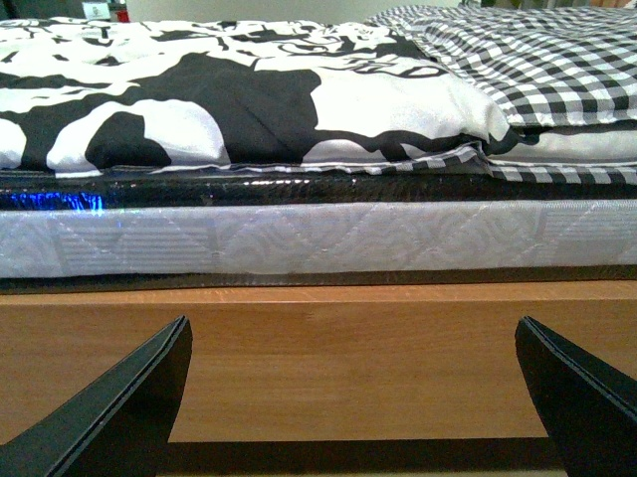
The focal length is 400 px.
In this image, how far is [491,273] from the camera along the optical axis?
0.296 metres

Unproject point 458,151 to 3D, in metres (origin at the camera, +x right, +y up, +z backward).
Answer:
(0.094, 0.061, -0.265)

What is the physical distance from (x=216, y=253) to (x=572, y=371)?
0.233 meters

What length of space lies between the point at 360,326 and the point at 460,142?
0.146 metres

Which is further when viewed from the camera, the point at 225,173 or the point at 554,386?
the point at 225,173

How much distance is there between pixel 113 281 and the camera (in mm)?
284

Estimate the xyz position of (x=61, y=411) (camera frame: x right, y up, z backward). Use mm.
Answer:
(-44, -29, -67)

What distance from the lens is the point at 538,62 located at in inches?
13.77

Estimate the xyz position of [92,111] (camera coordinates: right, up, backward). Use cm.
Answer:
(-15.9, 9.3, -27.6)

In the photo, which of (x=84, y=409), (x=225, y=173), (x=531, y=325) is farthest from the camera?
(x=225, y=173)

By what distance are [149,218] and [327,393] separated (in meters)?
0.192

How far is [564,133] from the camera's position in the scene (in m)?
0.277

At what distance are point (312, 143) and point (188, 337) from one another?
0.186 m

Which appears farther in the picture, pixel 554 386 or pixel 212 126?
pixel 212 126

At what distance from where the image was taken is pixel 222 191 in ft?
0.847

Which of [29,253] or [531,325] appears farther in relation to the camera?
[29,253]

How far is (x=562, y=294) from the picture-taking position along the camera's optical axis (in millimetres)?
285

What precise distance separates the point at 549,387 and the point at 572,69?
0.322 m

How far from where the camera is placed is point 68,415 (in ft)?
0.215

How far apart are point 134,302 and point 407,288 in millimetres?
194

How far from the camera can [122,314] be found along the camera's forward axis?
275 millimetres

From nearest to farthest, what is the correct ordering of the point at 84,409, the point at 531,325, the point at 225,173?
the point at 84,409 < the point at 531,325 < the point at 225,173

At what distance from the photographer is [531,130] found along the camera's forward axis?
0.916 feet
